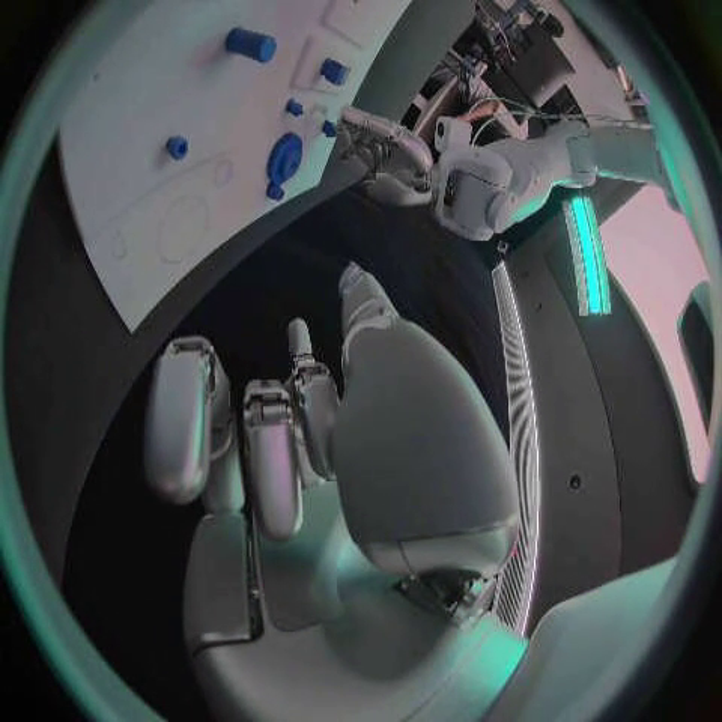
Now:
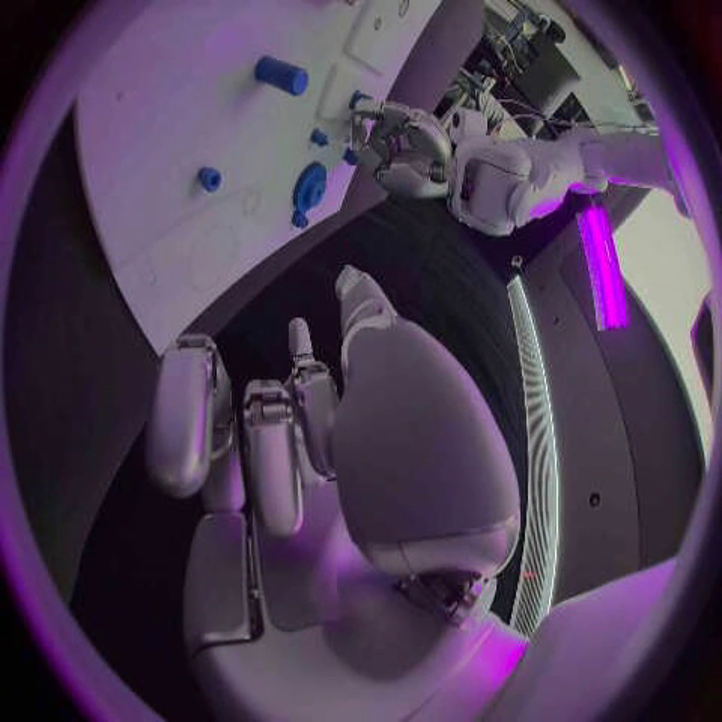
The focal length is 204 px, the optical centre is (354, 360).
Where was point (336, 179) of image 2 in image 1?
[312, 151]
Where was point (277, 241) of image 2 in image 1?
[252, 213]
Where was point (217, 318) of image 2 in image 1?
[192, 290]
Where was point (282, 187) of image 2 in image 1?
[255, 157]
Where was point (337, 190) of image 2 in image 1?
[315, 163]
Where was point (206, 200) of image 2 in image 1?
[176, 170]
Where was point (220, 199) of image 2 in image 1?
[189, 168]
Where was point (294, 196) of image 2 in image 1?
[268, 167]
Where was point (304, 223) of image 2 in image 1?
[279, 195]
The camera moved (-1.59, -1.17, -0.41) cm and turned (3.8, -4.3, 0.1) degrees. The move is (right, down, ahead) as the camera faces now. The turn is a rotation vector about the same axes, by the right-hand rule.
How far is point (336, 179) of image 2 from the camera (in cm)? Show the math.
In image 1: (312, 151)
Lens distortion: too large to triangulate
Depth by eye ≈ 30.2 cm
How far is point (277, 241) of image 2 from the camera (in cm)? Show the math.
In image 1: (252, 213)
Lens distortion: too large to triangulate
Depth by eye ≈ 27.1 cm
